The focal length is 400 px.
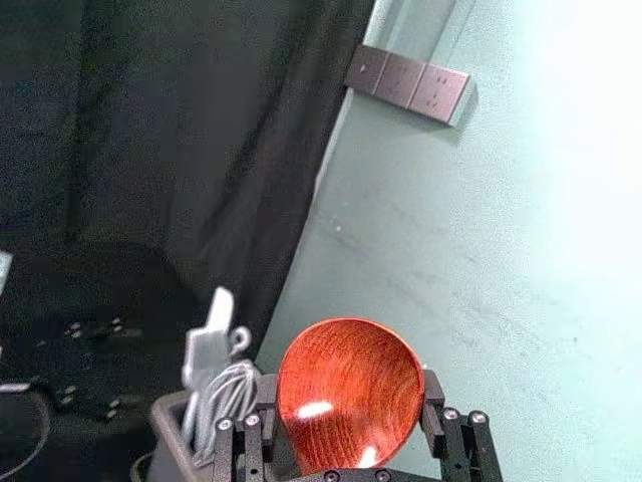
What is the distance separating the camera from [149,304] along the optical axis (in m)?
0.716

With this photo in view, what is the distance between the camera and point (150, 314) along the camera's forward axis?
697 mm

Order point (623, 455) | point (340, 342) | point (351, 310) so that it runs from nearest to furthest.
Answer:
point (340, 342)
point (623, 455)
point (351, 310)

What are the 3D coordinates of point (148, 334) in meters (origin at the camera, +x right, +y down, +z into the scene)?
(-0.284, 0.154, 0.651)

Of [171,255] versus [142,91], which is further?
[171,255]

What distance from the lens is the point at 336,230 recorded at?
92.7 centimetres

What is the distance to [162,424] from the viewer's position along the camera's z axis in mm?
322

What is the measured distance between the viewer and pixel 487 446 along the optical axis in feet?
0.386

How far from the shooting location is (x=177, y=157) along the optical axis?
79.9 centimetres

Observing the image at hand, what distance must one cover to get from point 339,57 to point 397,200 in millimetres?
324

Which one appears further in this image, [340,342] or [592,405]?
[592,405]

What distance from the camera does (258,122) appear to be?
2.765ft

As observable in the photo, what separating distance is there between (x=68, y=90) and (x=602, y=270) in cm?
88.6

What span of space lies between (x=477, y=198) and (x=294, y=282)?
50.1 centimetres

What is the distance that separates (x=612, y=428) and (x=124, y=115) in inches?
37.44

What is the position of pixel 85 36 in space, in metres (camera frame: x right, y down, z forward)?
(-0.369, -0.323, 0.616)

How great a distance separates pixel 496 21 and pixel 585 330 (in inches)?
21.17

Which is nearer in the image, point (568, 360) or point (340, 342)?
point (340, 342)

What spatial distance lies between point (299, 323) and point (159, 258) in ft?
1.235

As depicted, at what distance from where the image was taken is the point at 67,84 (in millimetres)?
629

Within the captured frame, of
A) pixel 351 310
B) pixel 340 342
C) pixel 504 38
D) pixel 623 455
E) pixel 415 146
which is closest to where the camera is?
pixel 340 342

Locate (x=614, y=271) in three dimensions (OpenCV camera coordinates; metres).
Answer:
(0.440, 0.044, 0.586)

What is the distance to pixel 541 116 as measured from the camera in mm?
641
